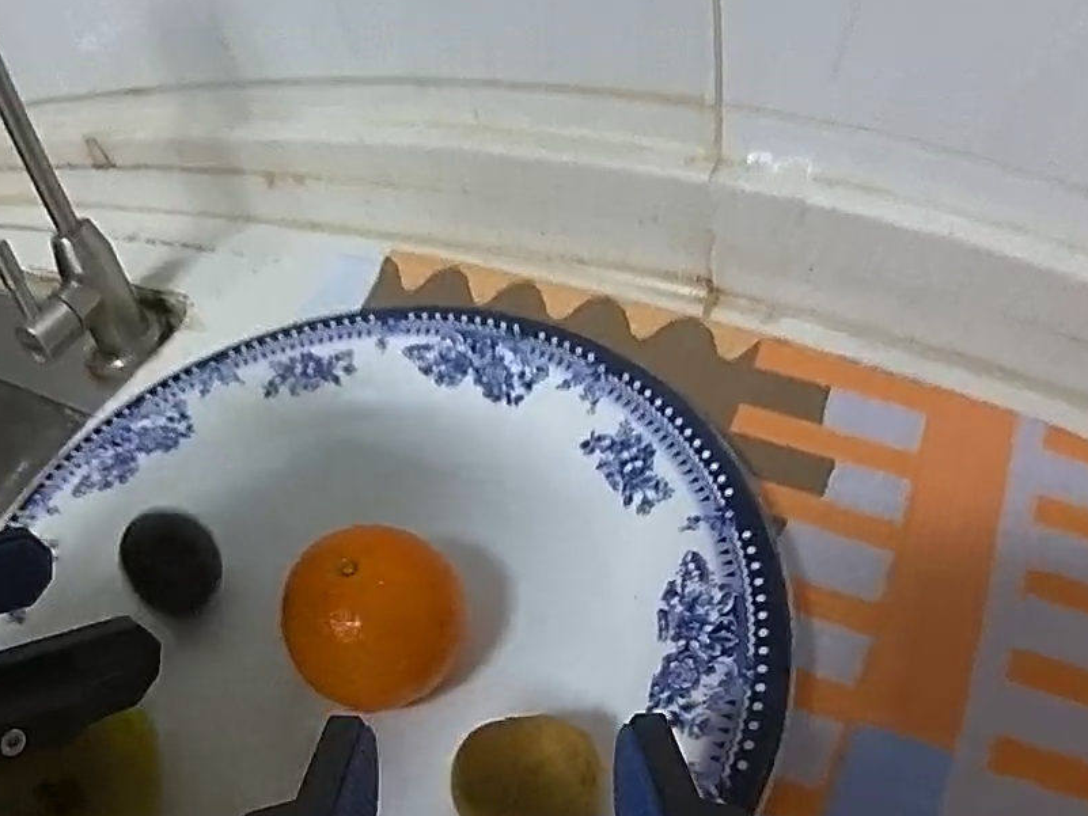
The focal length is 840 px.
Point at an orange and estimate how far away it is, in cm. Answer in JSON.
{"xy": [372, 611], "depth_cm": 16.4}
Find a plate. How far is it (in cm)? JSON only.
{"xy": [599, 526], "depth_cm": 20.2}
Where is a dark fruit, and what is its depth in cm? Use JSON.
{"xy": [169, 555], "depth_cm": 19.7}
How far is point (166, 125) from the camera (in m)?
0.334
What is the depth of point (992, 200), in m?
0.199
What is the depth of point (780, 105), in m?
0.216
